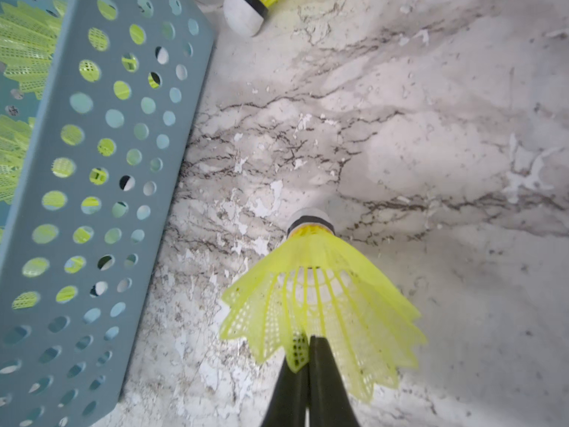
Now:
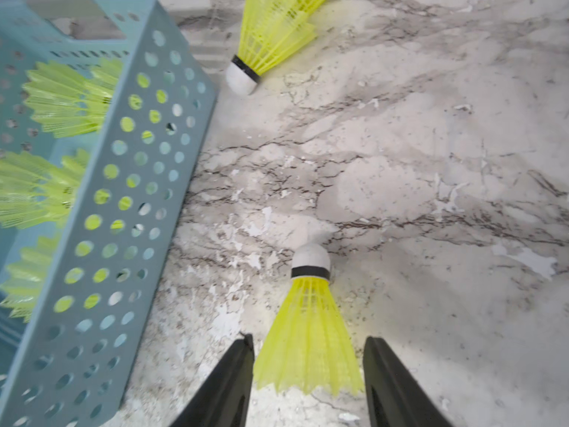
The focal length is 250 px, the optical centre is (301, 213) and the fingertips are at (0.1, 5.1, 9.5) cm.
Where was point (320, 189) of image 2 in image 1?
[345, 157]
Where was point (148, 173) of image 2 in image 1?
[127, 138]
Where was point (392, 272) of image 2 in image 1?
[440, 270]
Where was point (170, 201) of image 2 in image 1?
[161, 174]
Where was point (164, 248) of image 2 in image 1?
[159, 229]
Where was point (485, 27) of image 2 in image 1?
out of view
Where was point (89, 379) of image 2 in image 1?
[76, 379]
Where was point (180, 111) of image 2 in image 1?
[166, 57]
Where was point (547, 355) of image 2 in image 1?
out of view
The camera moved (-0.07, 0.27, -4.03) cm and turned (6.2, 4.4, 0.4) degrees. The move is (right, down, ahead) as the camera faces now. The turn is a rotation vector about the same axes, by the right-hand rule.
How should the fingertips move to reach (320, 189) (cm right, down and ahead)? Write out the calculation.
Match in image 1: (345, 157)
Lens distortion: small
With the camera's turn undone = (345, 157) rotated by (-6.2, -4.4, -0.4) degrees = (325, 185)
Shift in x = 325 - 320 = 5 px, too small to triangulate
Depth ~ 19.0 cm
Right of the camera = (x - centre x) * depth / focal length = (320 - 301) * 19.0 / 250 = 1.4 cm
Down from the camera = (y - centre y) * depth / focal length = (189 - 213) * 19.0 / 250 = -1.8 cm
From the fingertips = (right, down, depth) - fingertips = (1.4, -1.8, 19.0) - (0.1, 5.1, 9.5) = (1.3, -6.9, 9.5) cm
Between the fingers? no
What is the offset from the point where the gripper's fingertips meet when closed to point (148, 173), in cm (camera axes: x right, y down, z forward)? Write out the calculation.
Match in image 1: (127, 138)
Lens distortion: small
With the camera's turn undone = (127, 138) rotated by (-6.2, -4.4, -0.4) degrees = (102, 165)
Shift in x = 102 - 148 = -46 px
Pixels from centre = 102 - 301 = -199 px
Depth = (focal length * move right - pixels from centre * move ahead) / shift = (250 * (-0.07) - (-199) * (-4.03)) / (-46) = (-17.5 - 801.97) / (-46) = -819.47 / (-46) = 17.8 cm
Right of the camera ~ -10.9 cm
Down from the camera ~ -2.6 cm
From the fingertips = (right, down, depth) - fingertips = (-10.9, -2.6, 17.8) - (0.1, 5.1, 9.5) = (-11.0, -7.7, 8.3) cm
Between the fingers? no
